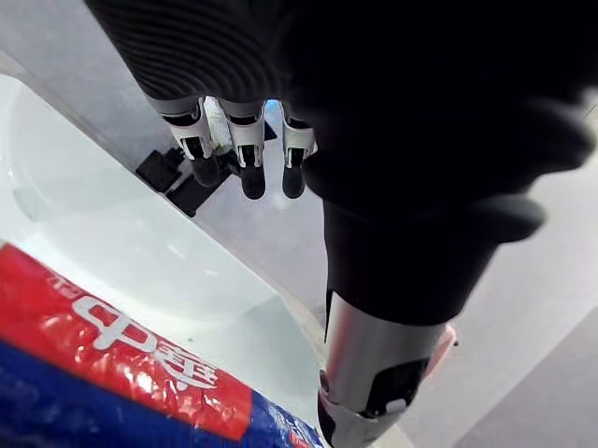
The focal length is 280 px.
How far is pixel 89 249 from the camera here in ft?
1.044

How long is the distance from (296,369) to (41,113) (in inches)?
15.51

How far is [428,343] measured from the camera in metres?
0.072

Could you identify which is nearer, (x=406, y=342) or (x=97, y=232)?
(x=406, y=342)

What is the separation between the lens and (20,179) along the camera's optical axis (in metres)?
0.258

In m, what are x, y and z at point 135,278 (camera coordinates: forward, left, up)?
(0.348, 0.209, -0.058)

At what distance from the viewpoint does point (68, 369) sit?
2.78 inches

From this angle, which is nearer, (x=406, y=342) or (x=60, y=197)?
(x=406, y=342)

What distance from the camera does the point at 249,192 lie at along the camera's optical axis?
0.211m

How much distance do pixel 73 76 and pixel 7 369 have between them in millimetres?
489

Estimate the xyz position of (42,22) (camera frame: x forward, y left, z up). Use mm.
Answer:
(366, 347, 275)

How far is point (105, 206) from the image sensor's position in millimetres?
329

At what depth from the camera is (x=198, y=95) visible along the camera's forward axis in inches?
3.00

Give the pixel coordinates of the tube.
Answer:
[93,359]

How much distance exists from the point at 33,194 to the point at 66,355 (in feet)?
0.971

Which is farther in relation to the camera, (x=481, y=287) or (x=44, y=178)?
(x=481, y=287)

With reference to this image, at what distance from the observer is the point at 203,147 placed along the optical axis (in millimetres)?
155

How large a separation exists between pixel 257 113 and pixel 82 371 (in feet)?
0.408
